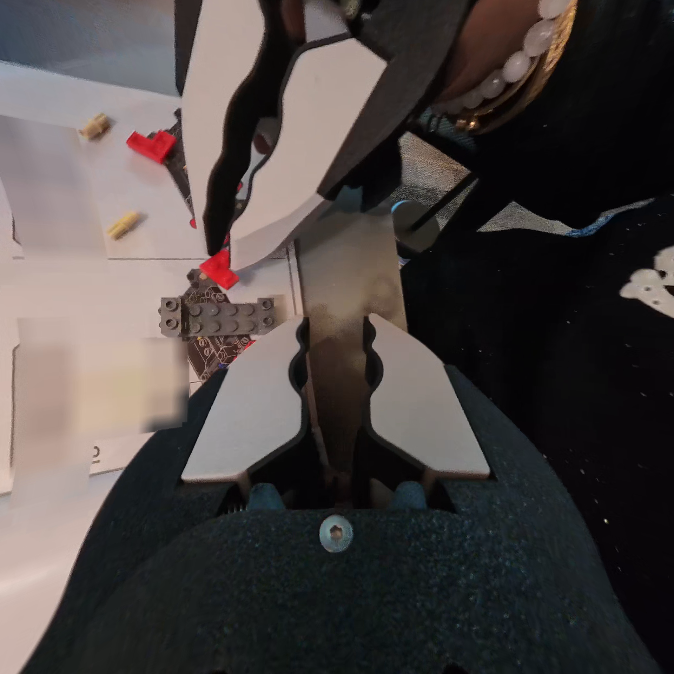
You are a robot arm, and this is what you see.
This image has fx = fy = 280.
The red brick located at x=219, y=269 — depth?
The red brick located at x=219, y=269 sits about 0.129 meters away.
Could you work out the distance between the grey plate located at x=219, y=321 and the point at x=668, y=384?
~0.209 meters
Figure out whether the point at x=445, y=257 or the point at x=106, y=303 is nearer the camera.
The point at x=106, y=303 sits closer.
